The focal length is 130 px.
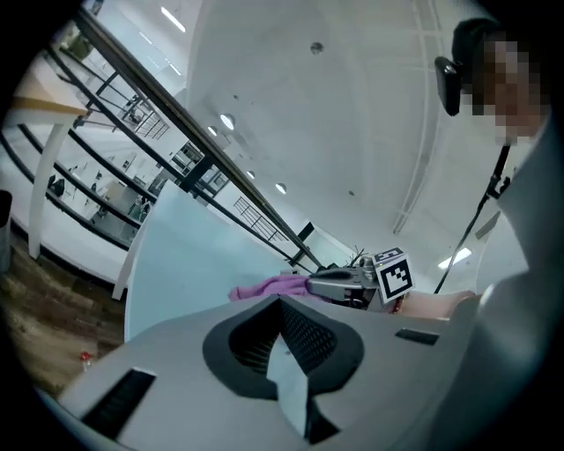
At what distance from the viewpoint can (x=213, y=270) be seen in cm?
25.8

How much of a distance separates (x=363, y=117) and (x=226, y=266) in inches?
126.49

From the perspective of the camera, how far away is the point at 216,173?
22.112ft

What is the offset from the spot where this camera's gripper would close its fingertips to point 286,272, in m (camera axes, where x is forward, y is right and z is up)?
(0.192, 0.003, -0.059)

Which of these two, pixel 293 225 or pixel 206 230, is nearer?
pixel 206 230

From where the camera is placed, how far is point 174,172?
1.726ft

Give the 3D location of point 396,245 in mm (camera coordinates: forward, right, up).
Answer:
(3462, 3643, -652)

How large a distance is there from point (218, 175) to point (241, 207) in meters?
2.304

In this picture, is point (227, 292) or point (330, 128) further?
point (330, 128)

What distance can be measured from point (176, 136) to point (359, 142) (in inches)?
272.71

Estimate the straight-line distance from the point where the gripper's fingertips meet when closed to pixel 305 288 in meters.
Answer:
0.165

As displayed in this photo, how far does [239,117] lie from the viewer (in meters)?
3.759

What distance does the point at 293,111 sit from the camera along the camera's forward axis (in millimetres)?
2732

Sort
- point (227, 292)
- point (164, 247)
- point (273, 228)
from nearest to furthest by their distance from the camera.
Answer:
point (164, 247) < point (227, 292) < point (273, 228)

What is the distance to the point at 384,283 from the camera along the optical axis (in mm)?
171

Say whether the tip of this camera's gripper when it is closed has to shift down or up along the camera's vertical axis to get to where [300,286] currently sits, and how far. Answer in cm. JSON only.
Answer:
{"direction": "down", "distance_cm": 7.2}

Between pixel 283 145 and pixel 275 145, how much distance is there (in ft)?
1.249

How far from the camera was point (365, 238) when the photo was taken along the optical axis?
4.297 m

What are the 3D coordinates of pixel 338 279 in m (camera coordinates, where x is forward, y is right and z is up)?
(0.231, 0.108, -0.104)

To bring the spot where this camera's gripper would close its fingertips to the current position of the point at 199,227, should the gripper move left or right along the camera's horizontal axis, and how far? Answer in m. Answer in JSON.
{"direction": "left", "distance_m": 0.263}

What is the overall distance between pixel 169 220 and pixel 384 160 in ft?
11.588

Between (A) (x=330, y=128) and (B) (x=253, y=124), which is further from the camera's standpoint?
(B) (x=253, y=124)

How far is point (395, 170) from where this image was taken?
7.481ft

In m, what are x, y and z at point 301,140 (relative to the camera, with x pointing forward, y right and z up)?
(3.428, 0.566, 2.440)

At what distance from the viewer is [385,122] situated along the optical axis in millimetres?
1699

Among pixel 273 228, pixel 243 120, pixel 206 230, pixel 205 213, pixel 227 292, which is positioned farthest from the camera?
pixel 273 228

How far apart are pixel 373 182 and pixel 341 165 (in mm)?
969
